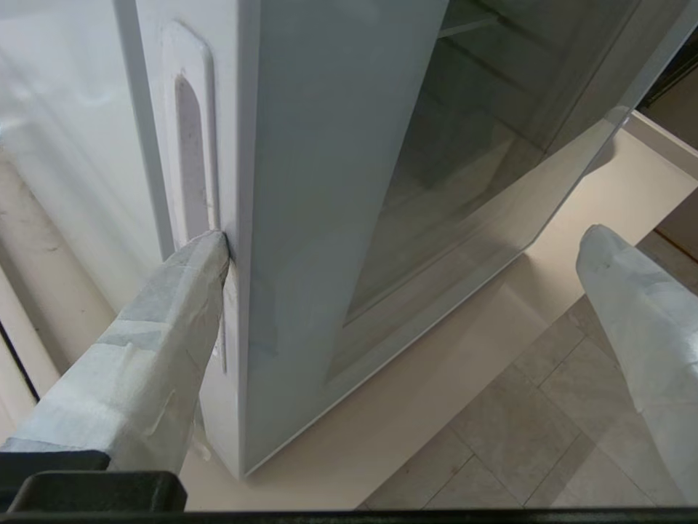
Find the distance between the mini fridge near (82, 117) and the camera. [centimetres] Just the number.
18.6
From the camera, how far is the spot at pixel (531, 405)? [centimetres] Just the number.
143.7
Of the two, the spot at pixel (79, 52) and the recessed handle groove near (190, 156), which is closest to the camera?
recessed handle groove near (190, 156)
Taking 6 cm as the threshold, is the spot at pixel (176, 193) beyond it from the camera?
Yep.
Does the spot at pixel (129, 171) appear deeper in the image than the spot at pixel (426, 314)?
Nope.
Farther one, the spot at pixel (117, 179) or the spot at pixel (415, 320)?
spot at pixel (415, 320)
